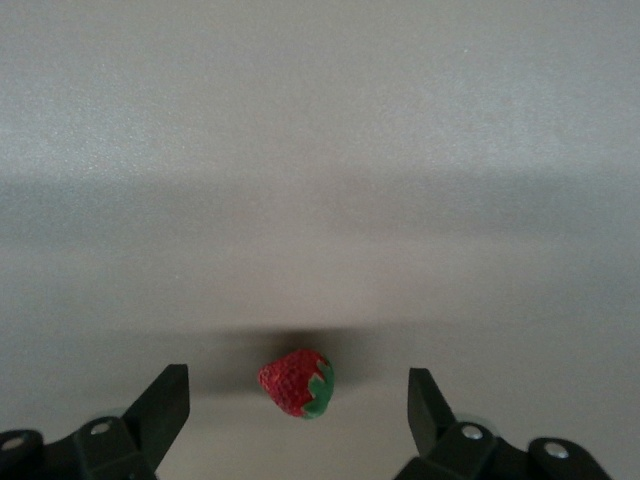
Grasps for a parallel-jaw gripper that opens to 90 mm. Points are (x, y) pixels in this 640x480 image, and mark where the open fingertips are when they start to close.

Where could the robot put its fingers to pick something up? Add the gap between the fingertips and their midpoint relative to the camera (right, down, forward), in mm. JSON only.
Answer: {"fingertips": [[237, 372], [353, 374]], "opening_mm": 56, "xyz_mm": [-13, 63, 189]}

